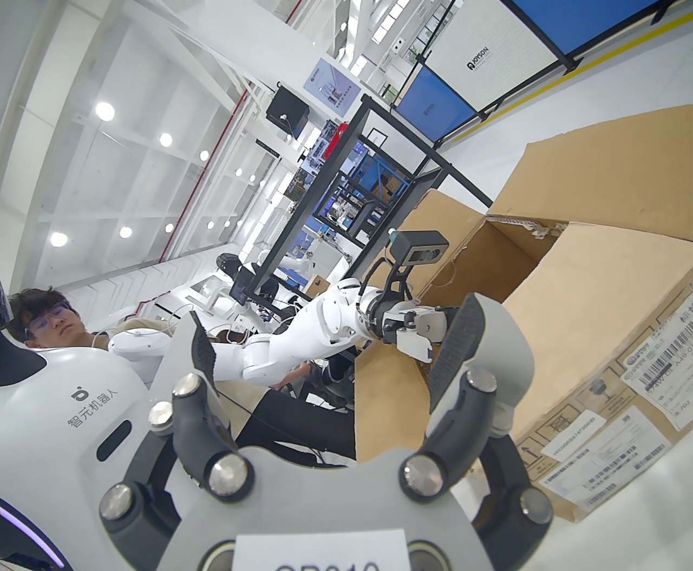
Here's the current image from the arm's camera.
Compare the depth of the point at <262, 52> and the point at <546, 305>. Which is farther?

point at <262, 52>

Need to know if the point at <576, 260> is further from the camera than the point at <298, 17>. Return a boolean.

False

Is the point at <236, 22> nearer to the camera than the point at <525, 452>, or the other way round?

point at <525, 452>

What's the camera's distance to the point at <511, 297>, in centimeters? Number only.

27.6

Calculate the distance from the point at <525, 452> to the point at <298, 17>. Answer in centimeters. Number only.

638.3

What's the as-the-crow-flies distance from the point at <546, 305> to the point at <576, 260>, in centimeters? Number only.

5.1

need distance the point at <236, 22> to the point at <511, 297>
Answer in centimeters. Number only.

464.6

